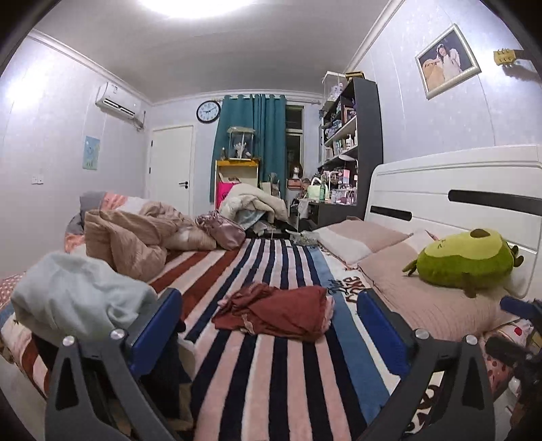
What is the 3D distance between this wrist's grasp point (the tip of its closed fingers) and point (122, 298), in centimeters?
21.6

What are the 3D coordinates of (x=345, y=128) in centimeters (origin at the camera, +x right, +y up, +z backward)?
(77.0, 103.4, -185.0)

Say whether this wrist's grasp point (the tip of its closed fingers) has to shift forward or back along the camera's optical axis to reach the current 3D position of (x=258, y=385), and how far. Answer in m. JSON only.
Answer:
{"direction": "forward", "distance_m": 0.171}

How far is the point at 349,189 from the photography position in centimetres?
198.9

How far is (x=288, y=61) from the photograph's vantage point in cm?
204.9

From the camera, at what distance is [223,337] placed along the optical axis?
44.7 cm

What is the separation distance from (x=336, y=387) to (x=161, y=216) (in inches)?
44.61

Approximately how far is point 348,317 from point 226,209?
5.295ft

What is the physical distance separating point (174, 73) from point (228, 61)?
828 mm

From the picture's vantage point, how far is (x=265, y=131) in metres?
2.929

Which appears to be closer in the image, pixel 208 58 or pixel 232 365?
pixel 232 365

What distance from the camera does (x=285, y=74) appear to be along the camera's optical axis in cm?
236.5

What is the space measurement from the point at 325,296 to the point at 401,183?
1024 millimetres

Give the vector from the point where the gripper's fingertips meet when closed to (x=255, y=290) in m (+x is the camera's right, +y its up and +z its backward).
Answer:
(-0.040, -0.131, -0.418)

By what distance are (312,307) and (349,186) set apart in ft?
6.114

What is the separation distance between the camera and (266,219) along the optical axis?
2126mm

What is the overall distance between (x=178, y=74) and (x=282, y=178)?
228.0 centimetres

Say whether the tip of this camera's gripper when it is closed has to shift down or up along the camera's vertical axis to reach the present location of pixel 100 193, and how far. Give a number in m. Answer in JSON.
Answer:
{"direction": "up", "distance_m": 0.253}

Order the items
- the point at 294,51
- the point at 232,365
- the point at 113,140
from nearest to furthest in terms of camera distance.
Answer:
the point at 232,365 < the point at 294,51 < the point at 113,140

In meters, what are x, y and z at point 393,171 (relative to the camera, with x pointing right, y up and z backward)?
(0.858, 0.402, -1.218)

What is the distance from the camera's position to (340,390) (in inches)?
11.06

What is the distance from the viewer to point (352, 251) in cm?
102.6

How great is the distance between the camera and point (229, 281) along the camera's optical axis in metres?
0.790

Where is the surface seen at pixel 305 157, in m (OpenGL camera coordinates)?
(0.553, 1.133, -3.131)

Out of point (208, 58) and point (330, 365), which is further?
point (208, 58)

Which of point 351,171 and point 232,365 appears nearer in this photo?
point 232,365

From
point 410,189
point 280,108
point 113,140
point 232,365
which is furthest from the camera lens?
point 280,108
